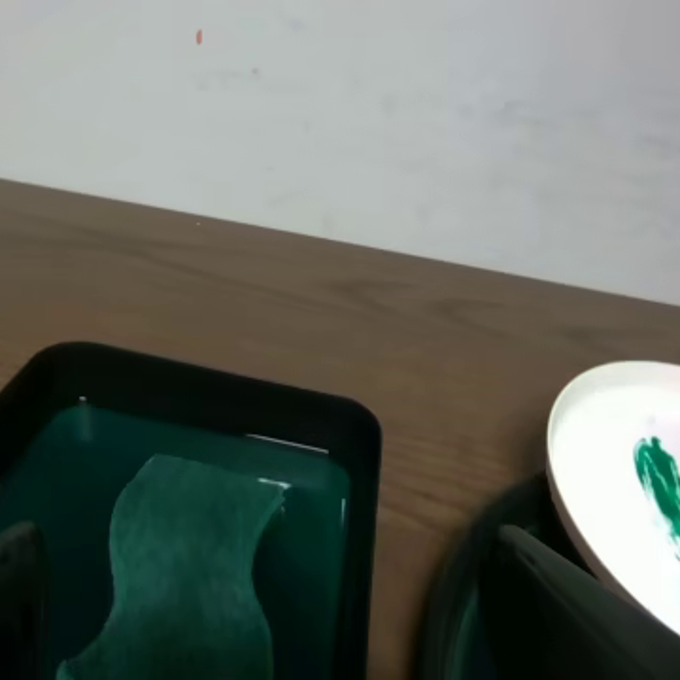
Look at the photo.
1. Would the green sponge at 184,629 get closer to the centre if the camera's view shifted left?
Options: yes | no
yes
2. Using clock directions with 12 straight ahead, is the green sponge at 184,629 nearer 9 o'clock or 3 o'clock for someone in front of the camera facing it?
Options: 3 o'clock | 9 o'clock
3 o'clock
